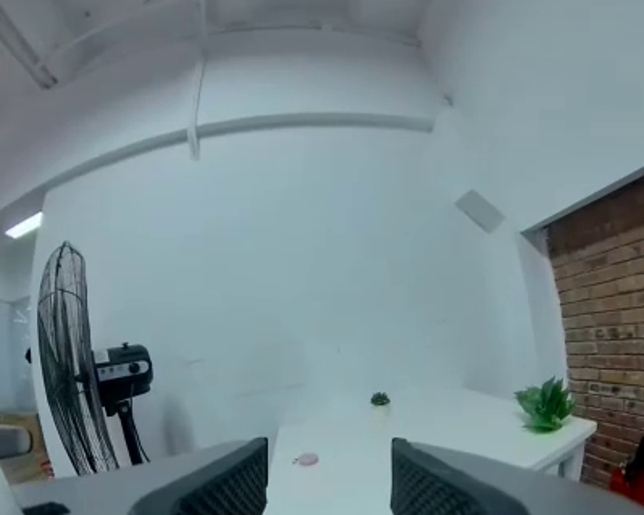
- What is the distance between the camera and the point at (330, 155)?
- roughly 1146 mm
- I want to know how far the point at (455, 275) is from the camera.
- roughly 1006 mm
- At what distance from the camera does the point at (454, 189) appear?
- roughly 1116 mm
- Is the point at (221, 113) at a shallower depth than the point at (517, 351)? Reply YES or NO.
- NO
